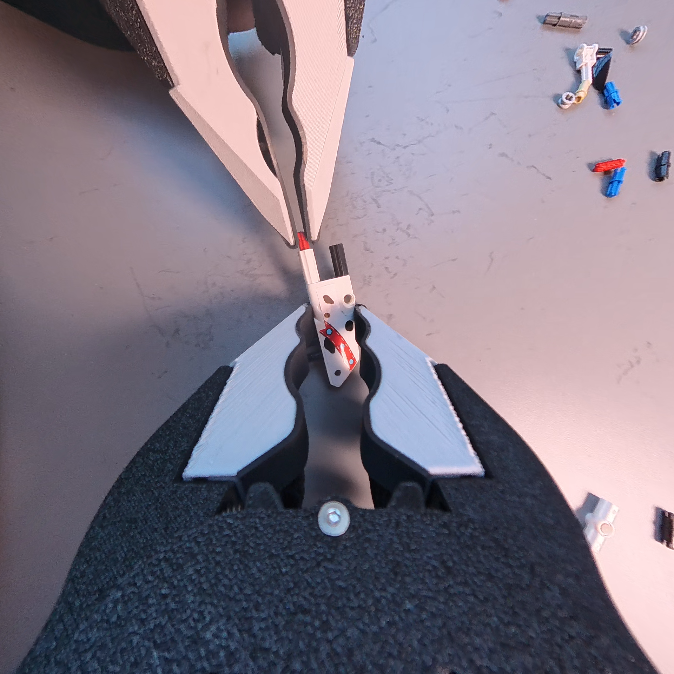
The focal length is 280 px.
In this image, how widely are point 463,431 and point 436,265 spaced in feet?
0.359

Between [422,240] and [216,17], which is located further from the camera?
[422,240]

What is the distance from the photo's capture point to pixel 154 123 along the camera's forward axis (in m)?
0.169

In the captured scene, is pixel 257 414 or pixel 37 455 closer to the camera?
pixel 257 414

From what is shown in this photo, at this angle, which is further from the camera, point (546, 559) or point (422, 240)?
point (422, 240)

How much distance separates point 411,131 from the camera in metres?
0.168

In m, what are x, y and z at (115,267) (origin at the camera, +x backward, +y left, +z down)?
(-0.158, 0.124, -0.039)

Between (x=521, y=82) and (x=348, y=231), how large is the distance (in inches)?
5.58

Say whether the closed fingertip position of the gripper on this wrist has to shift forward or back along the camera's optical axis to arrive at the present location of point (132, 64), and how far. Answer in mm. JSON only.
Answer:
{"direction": "forward", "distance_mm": 21}

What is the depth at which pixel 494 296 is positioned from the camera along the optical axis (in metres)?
0.156

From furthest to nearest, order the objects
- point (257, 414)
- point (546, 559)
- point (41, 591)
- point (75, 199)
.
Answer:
point (75, 199) → point (41, 591) → point (257, 414) → point (546, 559)

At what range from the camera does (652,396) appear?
14.9 cm

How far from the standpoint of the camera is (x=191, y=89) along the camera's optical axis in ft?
0.301

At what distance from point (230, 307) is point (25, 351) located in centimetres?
11.2

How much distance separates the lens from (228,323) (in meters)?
0.155

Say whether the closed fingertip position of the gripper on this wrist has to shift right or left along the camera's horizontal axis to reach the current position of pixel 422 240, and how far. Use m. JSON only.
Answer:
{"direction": "right", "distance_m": 0.049}

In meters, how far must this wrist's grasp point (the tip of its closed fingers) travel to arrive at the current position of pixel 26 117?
0.220

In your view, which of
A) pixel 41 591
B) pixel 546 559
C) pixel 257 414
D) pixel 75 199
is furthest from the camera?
pixel 75 199

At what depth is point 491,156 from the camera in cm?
16.6

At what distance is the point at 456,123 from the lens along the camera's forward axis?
0.169 m

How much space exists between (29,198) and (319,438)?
21.5cm

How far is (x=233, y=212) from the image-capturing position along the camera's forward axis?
162 millimetres

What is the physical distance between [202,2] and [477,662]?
159 millimetres

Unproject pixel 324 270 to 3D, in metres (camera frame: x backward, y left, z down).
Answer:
(-0.158, 0.007, -0.037)

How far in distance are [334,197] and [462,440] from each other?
0.145m

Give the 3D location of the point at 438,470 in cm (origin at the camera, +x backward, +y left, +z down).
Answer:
(-6.4, -2.3, 3.0)

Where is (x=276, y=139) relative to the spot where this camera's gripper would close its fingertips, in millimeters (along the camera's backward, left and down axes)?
(-15, 36, -102)
